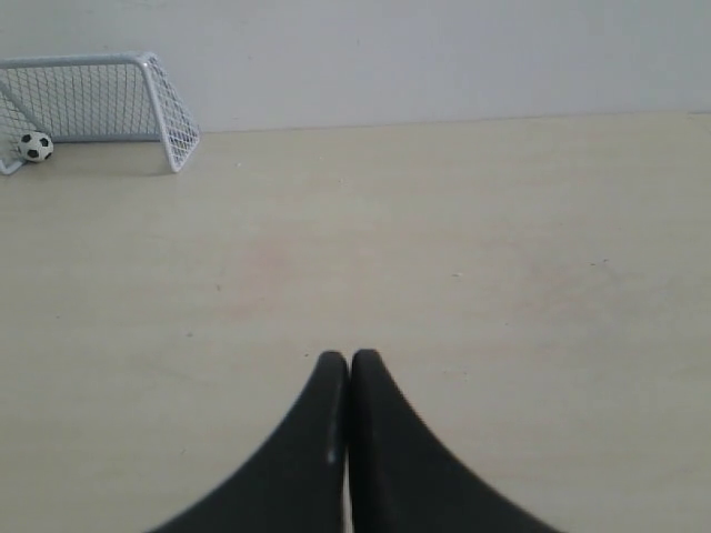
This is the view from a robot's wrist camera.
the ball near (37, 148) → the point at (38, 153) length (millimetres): 6
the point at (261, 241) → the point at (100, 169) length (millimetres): 251
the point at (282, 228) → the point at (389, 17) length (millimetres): 261
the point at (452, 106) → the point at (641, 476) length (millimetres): 455
